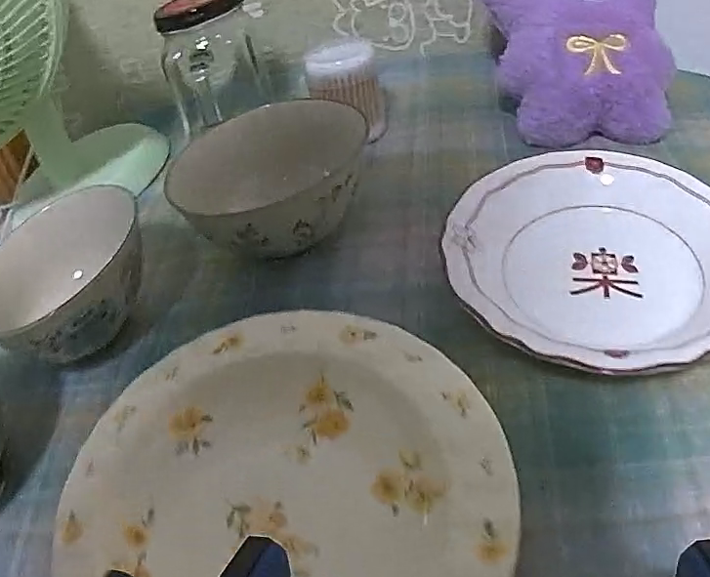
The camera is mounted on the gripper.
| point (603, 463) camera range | 243 millimeters |
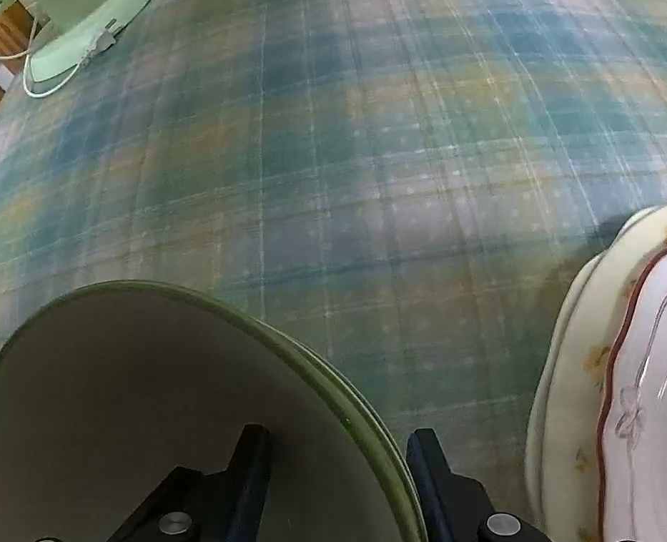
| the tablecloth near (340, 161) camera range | 230 millimeters |
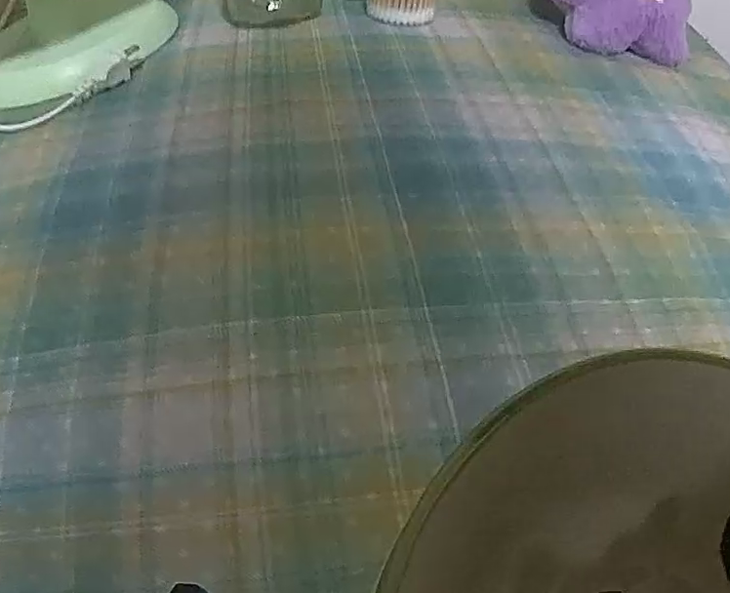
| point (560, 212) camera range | 302 millimeters |
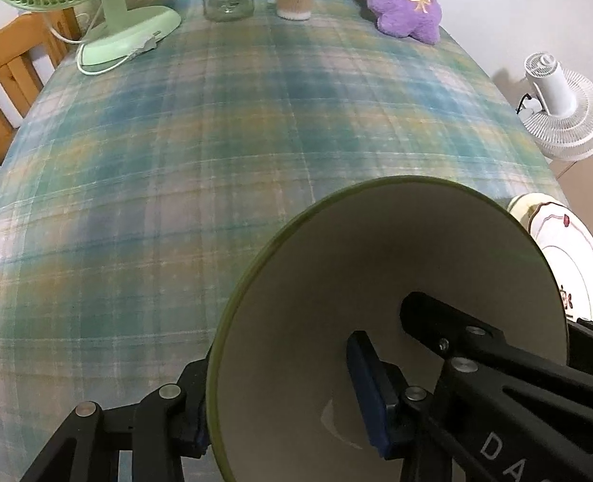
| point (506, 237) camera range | 88 millimeters |
